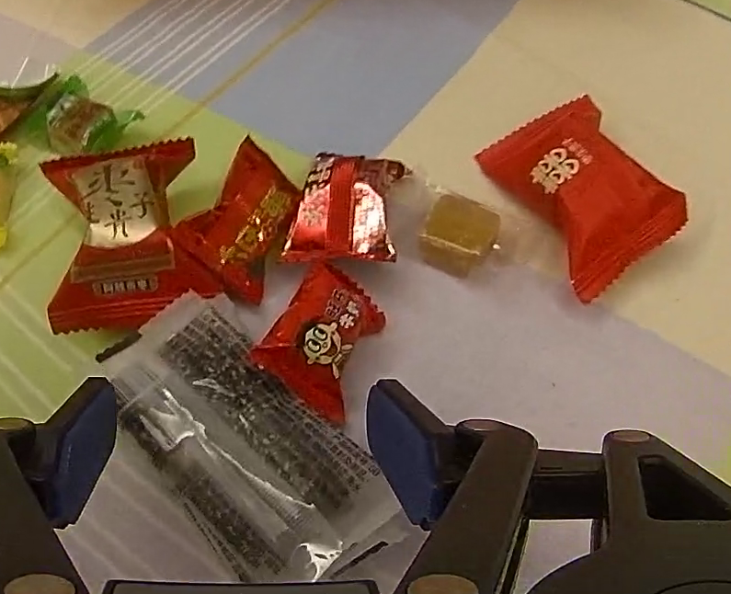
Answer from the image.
Prompt: Depth reading at the surface at <60, 447>? I need it in centimeters.
Response: 9.1 cm

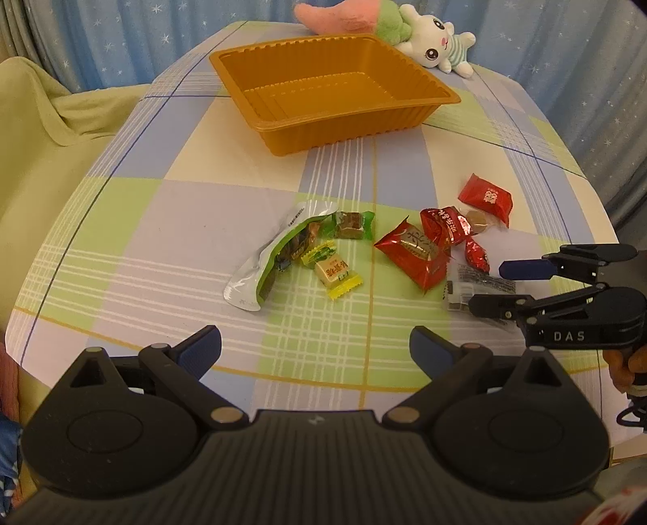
Prompt: Depth reading at the surface at <521, 246>? I need it in centimeters.
Response: 28.9 cm

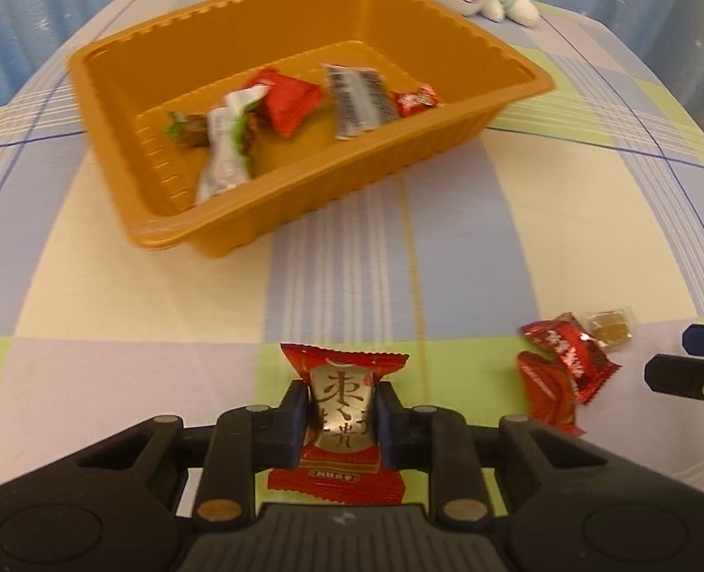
Prompt: Depth reading at the surface at <618, 312>? I need it in centimeters.
Response: 21.1 cm

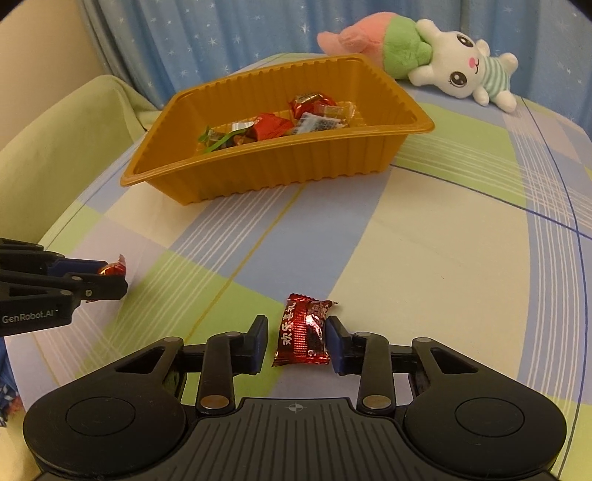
Prompt: Depth reading at the surface at <465, 298>? I need it in centimeters.
Response: 16.8 cm

